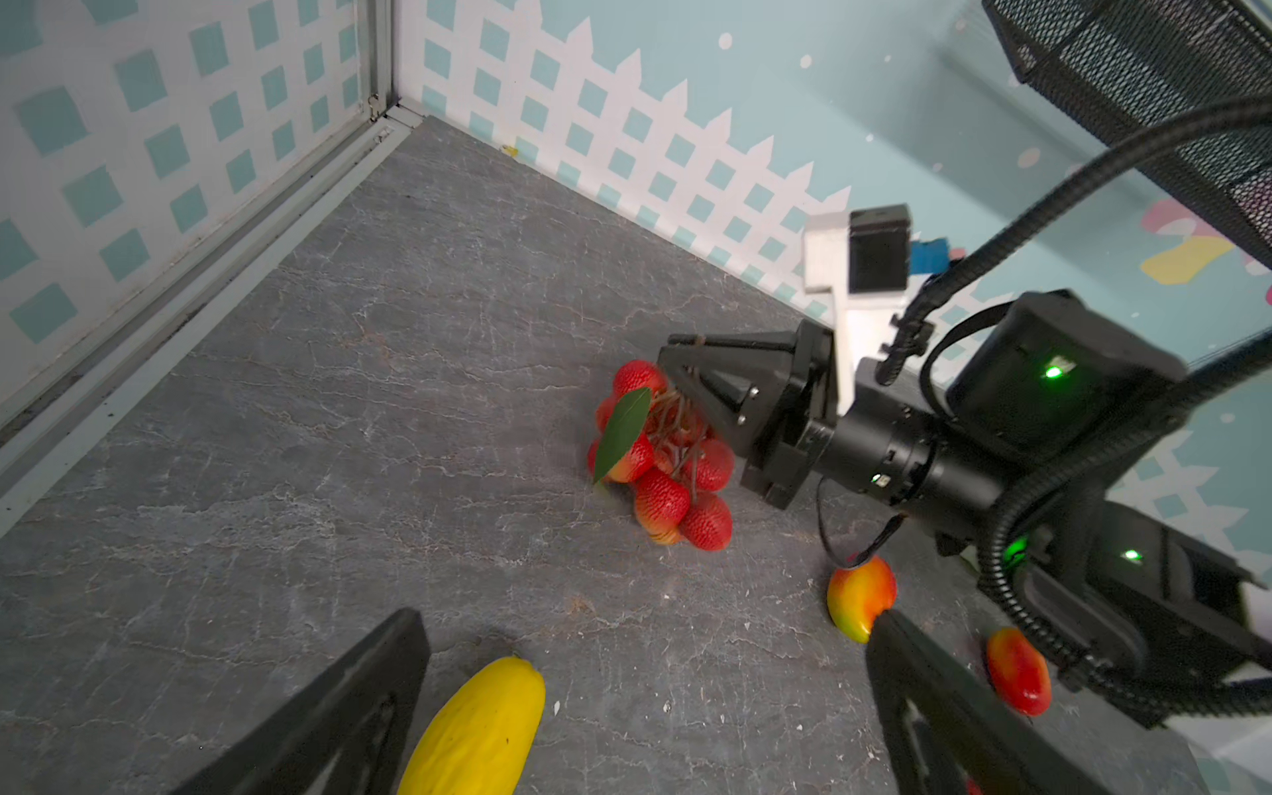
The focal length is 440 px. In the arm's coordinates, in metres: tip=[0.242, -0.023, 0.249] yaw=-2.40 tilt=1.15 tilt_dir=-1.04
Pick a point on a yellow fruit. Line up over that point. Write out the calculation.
Yellow fruit: at (470, 754)
Spot straight below the gripper: (484, 701)
Offset right in the image ~ -0.003 m
Offset up in the image ~ -0.021 m
Image right, in the arm's axes = (cos(yaw), sin(yaw)) = (cos(-2.40), sin(-2.40)) = (-0.737, -0.675)
Image up, in the arm's axes = (-sin(yaw), cos(yaw)) = (0.675, -0.737)
Move = offset right * image right + offset up * image up = -0.003 * (-0.737, -0.675) + (-0.021) * (0.675, -0.737) = (-0.012, 0.018) m
Goal = tip + move = (0.242, -0.023) + (-0.012, 0.018) = (0.230, -0.005) m
Distance to move = sqrt((-0.012)**2 + 0.018**2) = 0.022 m
Lined up before the move (within 0.02 m)? 0.022 >= 0.02, so no
